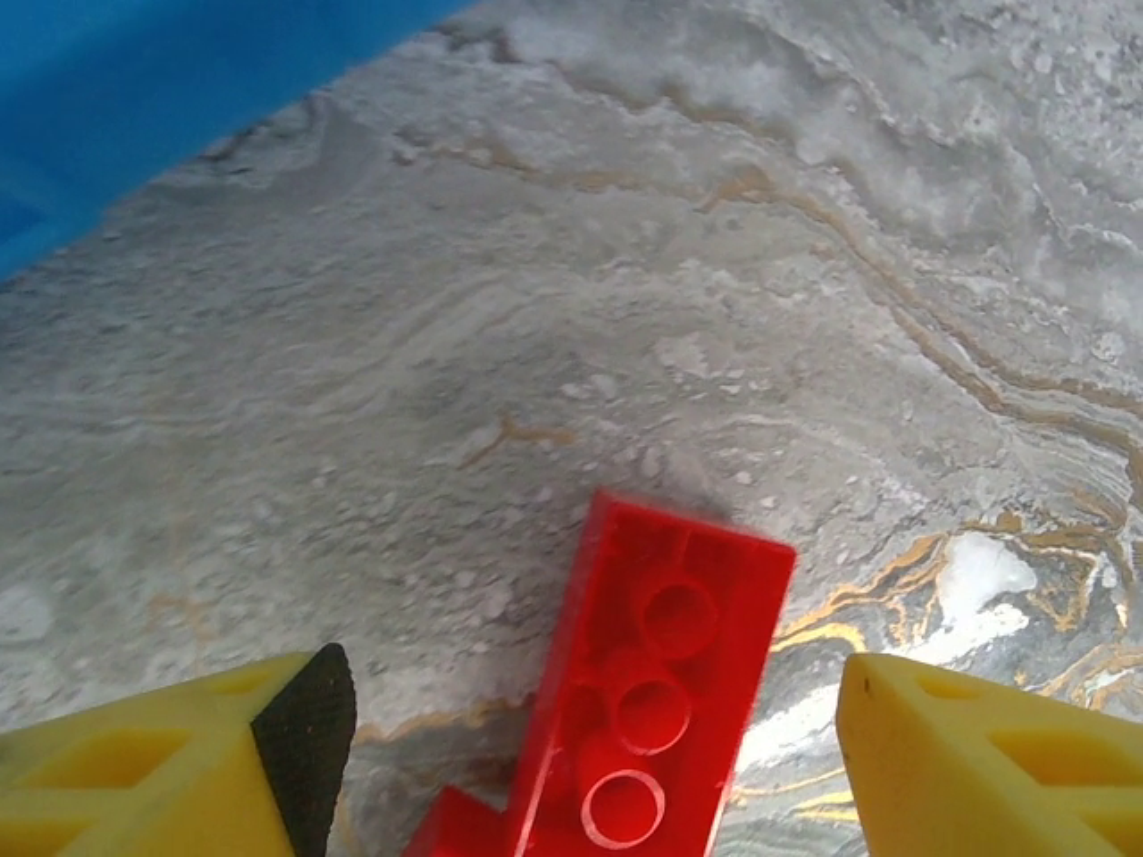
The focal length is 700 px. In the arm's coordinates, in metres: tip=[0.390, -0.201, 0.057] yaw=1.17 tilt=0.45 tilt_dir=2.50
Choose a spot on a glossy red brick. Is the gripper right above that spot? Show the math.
Glossy red brick: at (652, 706)
Spot straight below the gripper: (574, 639)
Offset right in the picture ≈ 0.013 m
Offset up in the picture ≈ -0.010 m
Picture right, in the arm's axes = (cos(yaw), sin(yaw)) = (cos(1.17), sin(1.17)) = (0.390, 0.921)
Picture up, in the arm's axes = (-sin(yaw), cos(yaw)) = (-0.921, 0.390)
Move = offset right × picture right + offset up × picture up = 0.013 × (0.390, 0.921) + (-0.010) × (-0.921, 0.390) = (0.014, 0.008) m
New position = tip + move = (0.390, -0.201) + (0.014, 0.008) = (0.404, -0.193) m
Length of the move = √(0.014² + 0.008²) = 0.016 m
Lined up (within 0.02 m)? 0.016 < 0.02, so yes
